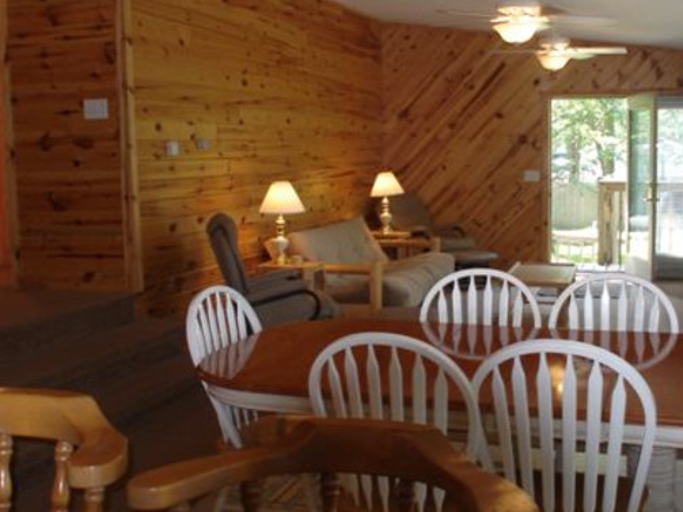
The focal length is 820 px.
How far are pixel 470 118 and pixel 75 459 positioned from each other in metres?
8.12

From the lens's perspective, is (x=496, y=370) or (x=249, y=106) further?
(x=249, y=106)

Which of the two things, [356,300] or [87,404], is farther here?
[356,300]

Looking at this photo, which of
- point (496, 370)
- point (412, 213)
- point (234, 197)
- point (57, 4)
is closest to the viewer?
point (496, 370)

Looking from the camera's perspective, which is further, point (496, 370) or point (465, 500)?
point (496, 370)

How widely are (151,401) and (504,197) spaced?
17.9 feet

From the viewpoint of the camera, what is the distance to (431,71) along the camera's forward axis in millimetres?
8881

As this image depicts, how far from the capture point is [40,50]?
5.00m

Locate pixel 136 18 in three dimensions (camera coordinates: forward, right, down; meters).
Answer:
(4.88, -1.22, -1.41)

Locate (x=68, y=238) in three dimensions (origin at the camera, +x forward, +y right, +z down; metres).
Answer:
(5.07, -1.65, -0.11)

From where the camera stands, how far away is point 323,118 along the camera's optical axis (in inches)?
299

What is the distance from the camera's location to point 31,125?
5099 millimetres

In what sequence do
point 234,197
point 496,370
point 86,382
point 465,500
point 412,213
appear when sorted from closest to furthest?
point 465,500
point 496,370
point 86,382
point 234,197
point 412,213

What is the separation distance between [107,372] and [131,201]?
112 cm

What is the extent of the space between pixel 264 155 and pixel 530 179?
11.1ft

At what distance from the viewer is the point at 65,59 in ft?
16.2

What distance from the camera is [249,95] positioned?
6229 mm

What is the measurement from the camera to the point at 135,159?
16.0 feet

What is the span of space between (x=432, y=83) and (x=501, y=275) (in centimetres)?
586

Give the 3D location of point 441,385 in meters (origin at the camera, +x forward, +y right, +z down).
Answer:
(2.09, 0.26, 0.33)

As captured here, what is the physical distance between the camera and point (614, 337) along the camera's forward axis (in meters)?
2.86

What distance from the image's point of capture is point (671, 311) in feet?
9.68

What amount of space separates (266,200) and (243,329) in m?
2.98
